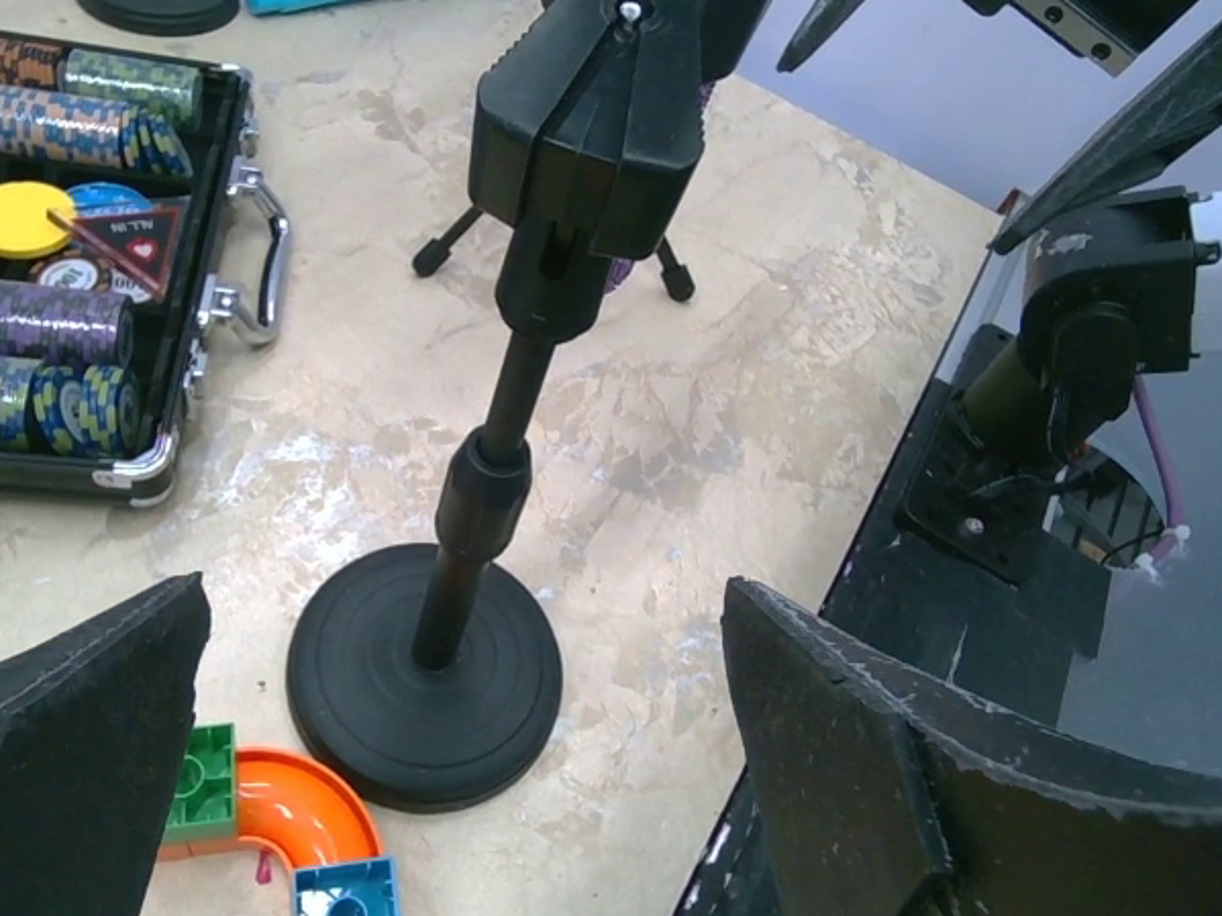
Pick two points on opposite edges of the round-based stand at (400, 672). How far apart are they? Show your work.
Physical size ≈ 10.7 cm
Endpoints: (292, 639), (553, 720)
Apparent size = √((553 - 292)² + (720 - 639)²) = 273 px
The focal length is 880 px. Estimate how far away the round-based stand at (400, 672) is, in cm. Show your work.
Distance from the camera = focal length × physical size / apparent size = 880 × 10.7 / 273 = 34.5 cm
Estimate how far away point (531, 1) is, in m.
0.732
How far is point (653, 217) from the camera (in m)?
0.139
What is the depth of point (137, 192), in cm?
46.9
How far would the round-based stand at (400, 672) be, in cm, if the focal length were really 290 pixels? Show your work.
Distance from the camera = focal length × physical size / apparent size = 290 × 10.7 / 273 = 11.4 cm
